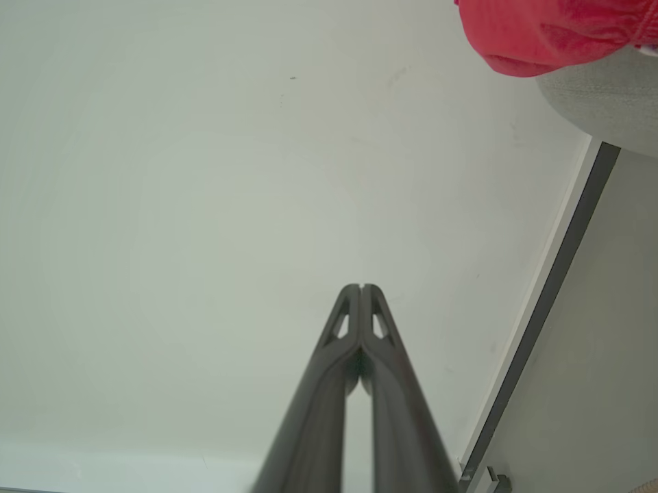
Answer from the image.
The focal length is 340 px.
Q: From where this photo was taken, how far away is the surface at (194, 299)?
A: 750 mm
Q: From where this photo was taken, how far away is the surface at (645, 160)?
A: 504 mm
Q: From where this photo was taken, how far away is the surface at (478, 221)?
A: 638 mm
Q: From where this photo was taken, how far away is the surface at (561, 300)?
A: 684 mm
